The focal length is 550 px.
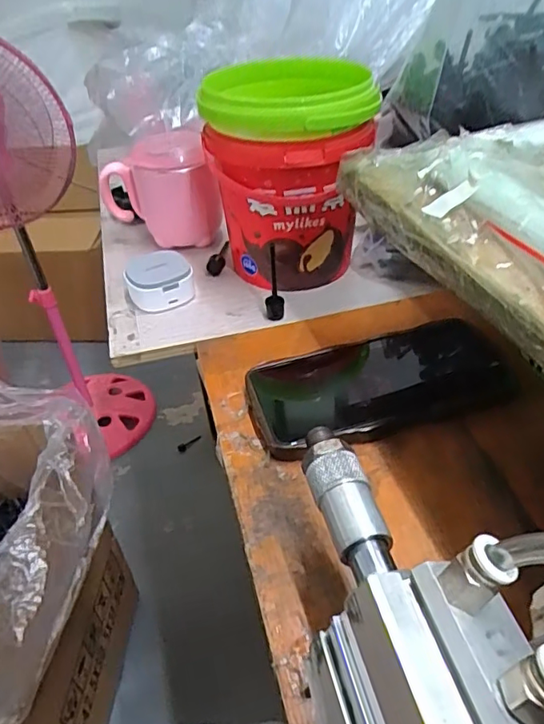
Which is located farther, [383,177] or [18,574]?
[18,574]

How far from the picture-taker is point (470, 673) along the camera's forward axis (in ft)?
0.48

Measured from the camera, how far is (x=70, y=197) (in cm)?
149.2

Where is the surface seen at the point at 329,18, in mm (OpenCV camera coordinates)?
(50, -298, 477)

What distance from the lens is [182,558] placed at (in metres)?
1.09

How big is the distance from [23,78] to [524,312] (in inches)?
35.18

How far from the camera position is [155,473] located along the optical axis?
4.075 feet

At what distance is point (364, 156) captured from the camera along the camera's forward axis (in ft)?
1.06

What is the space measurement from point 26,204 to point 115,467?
591 millimetres

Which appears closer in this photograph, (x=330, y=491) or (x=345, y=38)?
(x=330, y=491)

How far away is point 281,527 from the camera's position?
0.961 ft

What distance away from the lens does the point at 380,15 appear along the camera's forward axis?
19.26 inches

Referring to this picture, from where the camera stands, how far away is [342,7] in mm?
480

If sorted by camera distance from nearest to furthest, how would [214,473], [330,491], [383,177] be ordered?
[330,491] → [383,177] → [214,473]

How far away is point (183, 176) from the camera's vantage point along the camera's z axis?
1.592ft

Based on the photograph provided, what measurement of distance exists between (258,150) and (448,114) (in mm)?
131

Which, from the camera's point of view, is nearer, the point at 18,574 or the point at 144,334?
the point at 144,334

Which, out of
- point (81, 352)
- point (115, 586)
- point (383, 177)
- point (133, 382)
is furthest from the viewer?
point (81, 352)

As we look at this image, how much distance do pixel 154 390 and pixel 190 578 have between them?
50.9 cm

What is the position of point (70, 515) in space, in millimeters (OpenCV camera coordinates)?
(-238, 182, 649)

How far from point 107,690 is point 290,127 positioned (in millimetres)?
868

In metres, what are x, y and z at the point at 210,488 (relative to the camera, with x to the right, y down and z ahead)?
(-0.135, 0.277, 1.200)

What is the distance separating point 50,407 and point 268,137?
0.56 metres
